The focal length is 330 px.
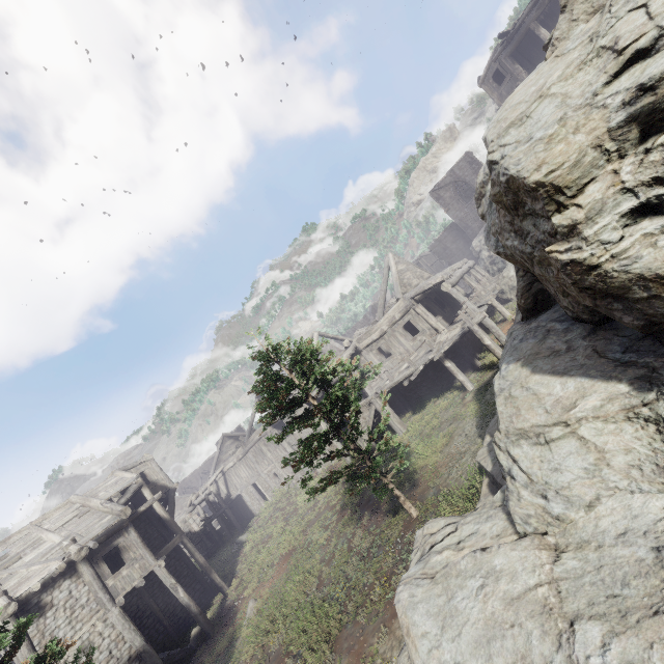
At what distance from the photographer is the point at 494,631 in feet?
13.4

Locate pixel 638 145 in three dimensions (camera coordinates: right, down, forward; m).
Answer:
(3.11, -1.89, 3.36)

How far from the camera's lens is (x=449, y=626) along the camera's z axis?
4590 millimetres

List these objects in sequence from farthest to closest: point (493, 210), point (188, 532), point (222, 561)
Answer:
point (188, 532) > point (222, 561) > point (493, 210)

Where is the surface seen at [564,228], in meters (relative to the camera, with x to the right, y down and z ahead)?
(2.69, -1.19, 3.84)

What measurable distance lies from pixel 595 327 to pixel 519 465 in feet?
8.29

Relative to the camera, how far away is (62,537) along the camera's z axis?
16.1 metres

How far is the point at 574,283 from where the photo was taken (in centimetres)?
410

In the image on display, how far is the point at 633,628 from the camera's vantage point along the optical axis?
311cm

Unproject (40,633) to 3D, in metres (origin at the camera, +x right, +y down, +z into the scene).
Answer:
(-11.57, 11.98, 13.20)

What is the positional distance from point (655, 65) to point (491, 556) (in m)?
6.11

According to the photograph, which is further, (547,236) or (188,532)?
(188,532)

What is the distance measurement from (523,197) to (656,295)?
1.85m

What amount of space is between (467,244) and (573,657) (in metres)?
43.5

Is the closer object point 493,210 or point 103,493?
point 493,210

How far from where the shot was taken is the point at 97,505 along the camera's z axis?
17.9 meters

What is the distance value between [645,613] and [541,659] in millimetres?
1189

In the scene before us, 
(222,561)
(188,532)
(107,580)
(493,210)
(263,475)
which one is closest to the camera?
(493,210)

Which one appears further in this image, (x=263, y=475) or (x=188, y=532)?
(x=188, y=532)

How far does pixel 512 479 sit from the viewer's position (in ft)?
18.2

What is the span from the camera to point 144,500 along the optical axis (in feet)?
72.3

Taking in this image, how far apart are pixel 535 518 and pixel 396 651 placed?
16.2 ft

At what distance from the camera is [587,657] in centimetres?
319
